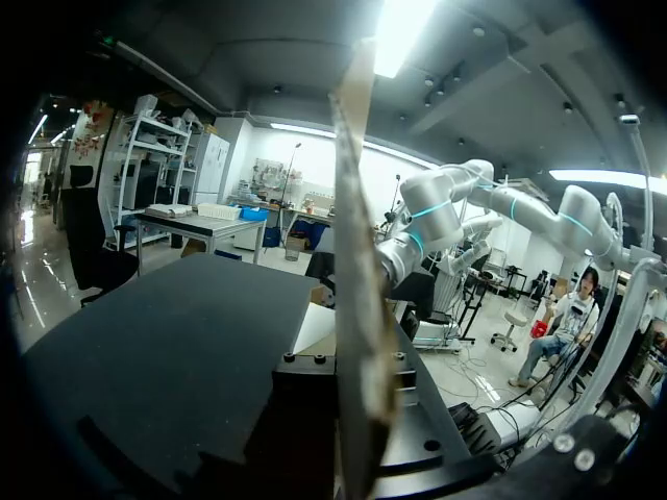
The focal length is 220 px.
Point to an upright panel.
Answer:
(360,259)

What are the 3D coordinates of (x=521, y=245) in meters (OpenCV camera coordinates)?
(4.533, -0.324, 4.215)

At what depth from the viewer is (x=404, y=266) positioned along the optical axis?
18.12 inches

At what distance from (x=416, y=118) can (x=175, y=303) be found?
433.0cm

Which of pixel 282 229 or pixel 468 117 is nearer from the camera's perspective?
pixel 468 117

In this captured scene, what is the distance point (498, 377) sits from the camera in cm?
136.9

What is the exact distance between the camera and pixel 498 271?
13.966 ft

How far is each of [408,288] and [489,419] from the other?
883mm

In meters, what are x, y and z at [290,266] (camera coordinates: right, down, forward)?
(-0.802, 0.123, 3.243)

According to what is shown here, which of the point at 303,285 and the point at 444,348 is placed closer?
the point at 303,285

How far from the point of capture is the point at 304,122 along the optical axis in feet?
12.122

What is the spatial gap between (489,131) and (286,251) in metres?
4.342

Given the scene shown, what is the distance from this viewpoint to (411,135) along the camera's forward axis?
3.965m

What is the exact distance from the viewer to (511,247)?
4.285 metres

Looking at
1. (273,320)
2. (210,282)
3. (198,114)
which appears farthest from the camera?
(198,114)

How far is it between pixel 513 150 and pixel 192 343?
16.638ft

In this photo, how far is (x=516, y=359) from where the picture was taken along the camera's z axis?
166.5 cm

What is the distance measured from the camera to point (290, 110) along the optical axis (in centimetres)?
358.6
